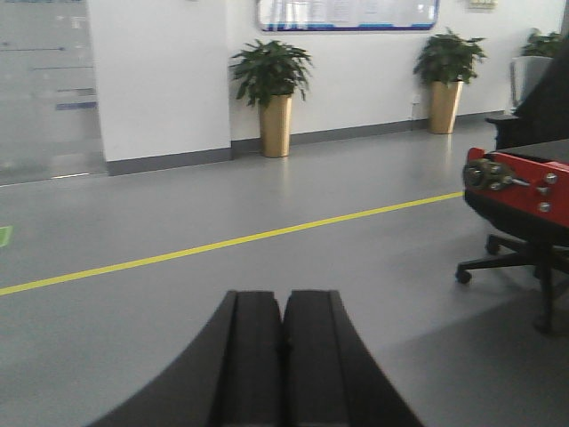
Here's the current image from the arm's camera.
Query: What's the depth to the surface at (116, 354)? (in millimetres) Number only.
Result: 1495
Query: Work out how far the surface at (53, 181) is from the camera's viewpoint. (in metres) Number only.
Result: 3.338
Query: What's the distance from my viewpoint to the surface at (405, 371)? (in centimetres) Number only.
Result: 140.5
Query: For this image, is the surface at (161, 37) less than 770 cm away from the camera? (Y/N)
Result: Y
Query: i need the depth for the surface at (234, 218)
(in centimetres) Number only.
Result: 259.3
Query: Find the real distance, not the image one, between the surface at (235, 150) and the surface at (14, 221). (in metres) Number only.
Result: 1.850
